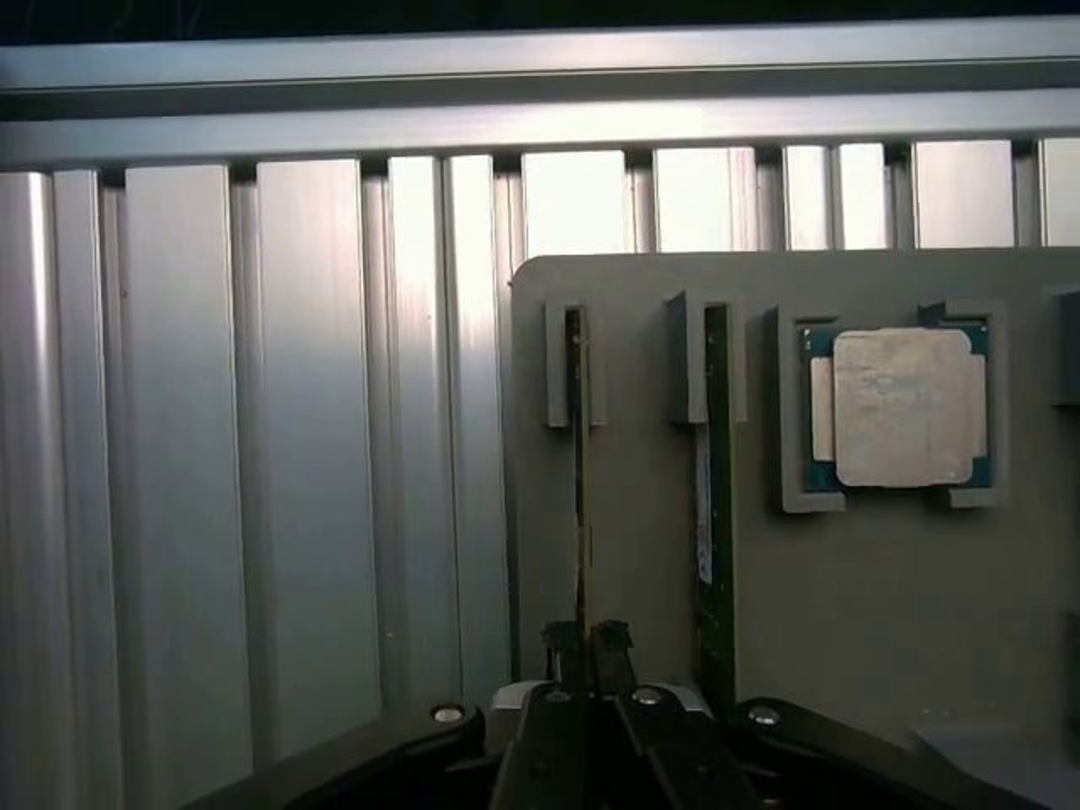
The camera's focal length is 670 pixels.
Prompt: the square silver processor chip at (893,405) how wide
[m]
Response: 0.044 metres

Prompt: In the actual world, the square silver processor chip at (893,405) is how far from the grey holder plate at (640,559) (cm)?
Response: 8.2 centimetres

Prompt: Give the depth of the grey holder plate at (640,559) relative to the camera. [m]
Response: 0.193 metres

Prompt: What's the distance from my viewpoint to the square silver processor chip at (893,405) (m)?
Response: 0.180 metres

